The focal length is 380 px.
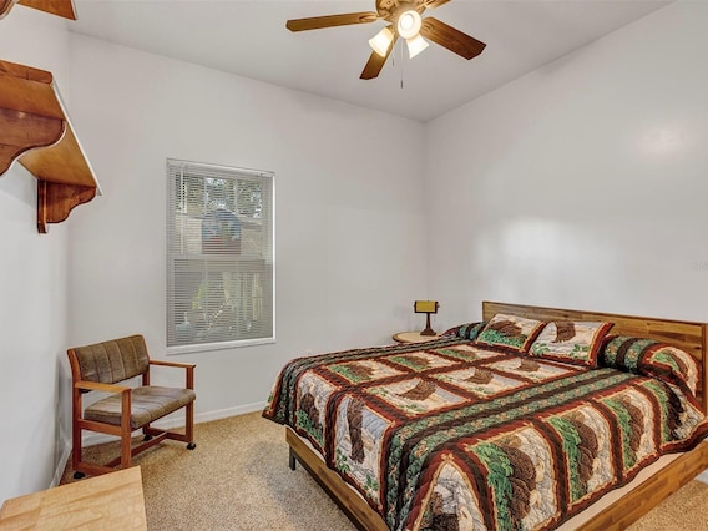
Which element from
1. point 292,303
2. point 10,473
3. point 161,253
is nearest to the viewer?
point 10,473

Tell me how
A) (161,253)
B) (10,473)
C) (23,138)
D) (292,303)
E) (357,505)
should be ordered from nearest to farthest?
(23,138) < (10,473) < (357,505) < (161,253) < (292,303)

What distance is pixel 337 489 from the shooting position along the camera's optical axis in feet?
6.68

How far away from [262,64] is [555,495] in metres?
3.59

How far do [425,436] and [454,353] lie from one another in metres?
1.47

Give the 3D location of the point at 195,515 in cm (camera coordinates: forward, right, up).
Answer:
(205, -87, -137)

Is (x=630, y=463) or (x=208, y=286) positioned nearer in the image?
(x=630, y=463)

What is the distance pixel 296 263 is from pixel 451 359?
1.78 meters

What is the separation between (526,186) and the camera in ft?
12.0

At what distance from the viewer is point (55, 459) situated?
2.29m

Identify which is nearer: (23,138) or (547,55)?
(23,138)

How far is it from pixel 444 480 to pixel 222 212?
287 cm

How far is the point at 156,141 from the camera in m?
3.14

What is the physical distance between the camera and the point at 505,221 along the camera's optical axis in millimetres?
3858

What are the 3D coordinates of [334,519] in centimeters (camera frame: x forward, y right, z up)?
(206, -11, -137)

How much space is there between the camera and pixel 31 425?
1737 mm

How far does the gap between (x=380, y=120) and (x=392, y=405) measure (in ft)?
11.4

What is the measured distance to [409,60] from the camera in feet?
10.9

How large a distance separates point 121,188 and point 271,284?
1502 millimetres

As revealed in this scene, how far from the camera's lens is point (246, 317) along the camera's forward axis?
141 inches

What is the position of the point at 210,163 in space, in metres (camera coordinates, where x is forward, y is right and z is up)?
(3.36, -1.29, 0.91)

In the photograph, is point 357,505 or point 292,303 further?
point 292,303

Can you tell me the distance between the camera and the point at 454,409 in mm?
1839
